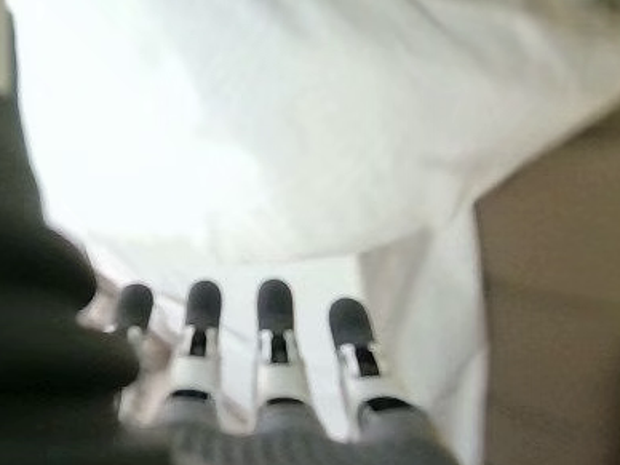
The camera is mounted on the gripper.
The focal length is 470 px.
what depth is the spot at pixel (425, 266) at
Give it in meters. Answer: 0.560 m
How far off is the spot at pixel (544, 197) from the spot at pixel (445, 361)? Give it in meters. Answer: 0.219 m
farther from camera: the spot at pixel (544, 197) or the spot at pixel (446, 333)? Answer: the spot at pixel (446, 333)
How far from the camera would you say the spot at pixel (496, 218) is? Give it in meters. Answer: 0.556 m
I'm checking: the spot at pixel (457, 238) further than 0.4 m from the camera? (Y/N) Answer: Y
